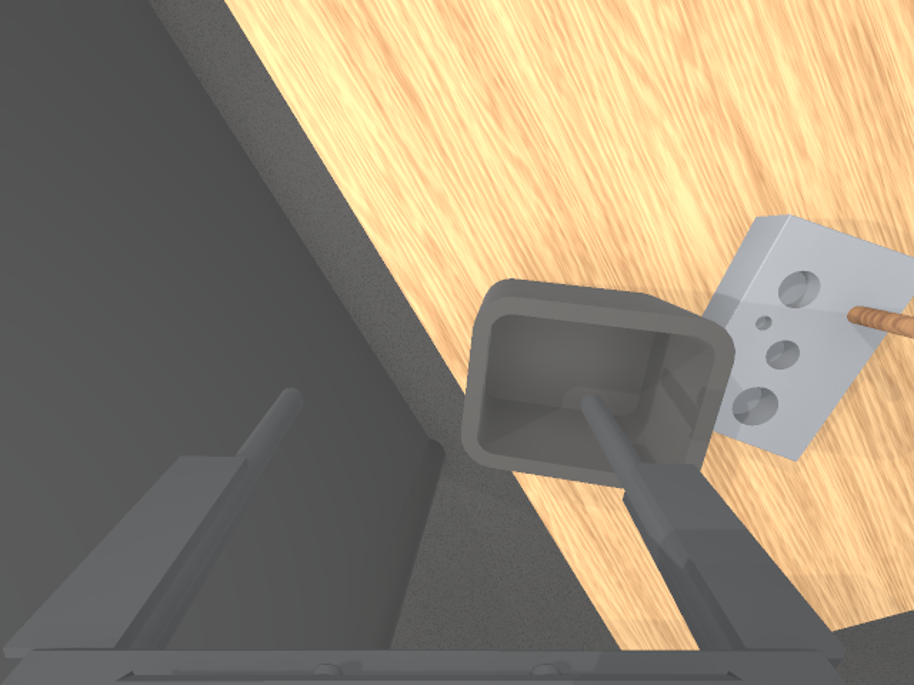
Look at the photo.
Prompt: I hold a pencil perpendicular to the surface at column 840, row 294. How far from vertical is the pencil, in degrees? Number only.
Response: 0

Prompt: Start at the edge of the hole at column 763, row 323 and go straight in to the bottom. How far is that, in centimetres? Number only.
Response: 0.5

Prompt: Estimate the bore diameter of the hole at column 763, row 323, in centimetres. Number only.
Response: 0.8

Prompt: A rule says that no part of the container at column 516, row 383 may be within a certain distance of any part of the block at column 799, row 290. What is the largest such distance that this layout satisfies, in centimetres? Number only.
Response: 0.6

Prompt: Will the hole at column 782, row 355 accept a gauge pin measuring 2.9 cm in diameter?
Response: Nope

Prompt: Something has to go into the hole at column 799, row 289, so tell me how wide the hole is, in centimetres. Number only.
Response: 1.9

